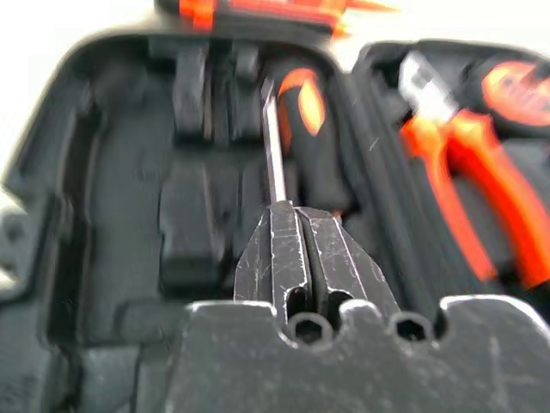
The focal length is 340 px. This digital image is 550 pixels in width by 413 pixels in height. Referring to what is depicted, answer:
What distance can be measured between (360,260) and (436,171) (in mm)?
102

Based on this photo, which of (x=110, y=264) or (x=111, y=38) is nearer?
(x=110, y=264)

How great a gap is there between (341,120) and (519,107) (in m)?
0.10

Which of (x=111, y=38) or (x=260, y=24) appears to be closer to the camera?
(x=111, y=38)

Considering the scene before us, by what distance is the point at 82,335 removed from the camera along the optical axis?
112 millimetres

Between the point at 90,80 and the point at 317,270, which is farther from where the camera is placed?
the point at 90,80

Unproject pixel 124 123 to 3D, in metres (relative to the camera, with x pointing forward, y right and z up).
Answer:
(0.164, -0.071, 0.039)

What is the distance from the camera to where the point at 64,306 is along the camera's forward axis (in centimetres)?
11.1

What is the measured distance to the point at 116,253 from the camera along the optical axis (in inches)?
5.09

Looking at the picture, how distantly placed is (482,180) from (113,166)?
16.8 centimetres

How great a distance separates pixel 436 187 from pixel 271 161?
72mm

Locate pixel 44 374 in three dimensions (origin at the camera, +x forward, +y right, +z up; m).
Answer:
(0.093, -0.063, -0.047)

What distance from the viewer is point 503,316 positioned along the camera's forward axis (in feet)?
0.16

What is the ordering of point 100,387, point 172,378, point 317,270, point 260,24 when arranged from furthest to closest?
point 260,24 > point 100,387 > point 317,270 > point 172,378

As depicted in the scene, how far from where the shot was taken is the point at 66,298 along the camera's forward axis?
0.370ft

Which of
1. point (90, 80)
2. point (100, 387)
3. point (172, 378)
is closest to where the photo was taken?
point (172, 378)

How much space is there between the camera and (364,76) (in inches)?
7.29

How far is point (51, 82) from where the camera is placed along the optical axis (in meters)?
0.14

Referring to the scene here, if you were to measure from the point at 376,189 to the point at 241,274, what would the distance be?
3.45 inches

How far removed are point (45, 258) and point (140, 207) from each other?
4.1 cm

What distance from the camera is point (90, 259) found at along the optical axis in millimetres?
126

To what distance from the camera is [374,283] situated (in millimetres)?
64

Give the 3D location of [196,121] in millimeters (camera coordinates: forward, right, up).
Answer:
(160, -35, 39)
